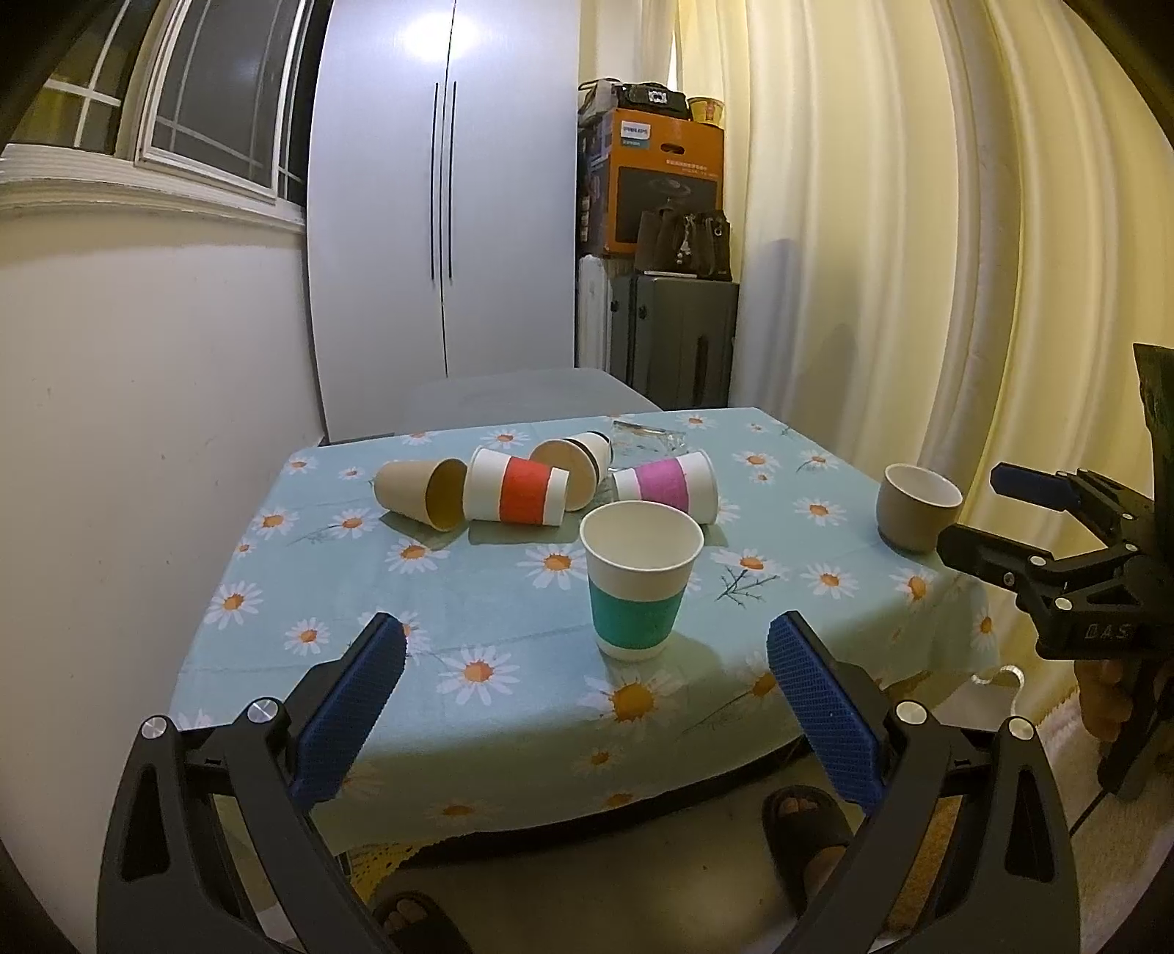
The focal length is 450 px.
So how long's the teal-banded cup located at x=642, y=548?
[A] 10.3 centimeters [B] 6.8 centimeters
[A]
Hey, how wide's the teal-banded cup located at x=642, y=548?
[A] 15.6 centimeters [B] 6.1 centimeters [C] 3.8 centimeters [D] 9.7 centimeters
[B]
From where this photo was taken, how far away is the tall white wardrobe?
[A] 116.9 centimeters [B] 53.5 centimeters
[A]
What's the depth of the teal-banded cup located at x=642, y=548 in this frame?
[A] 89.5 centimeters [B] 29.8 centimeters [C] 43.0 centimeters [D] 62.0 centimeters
[B]
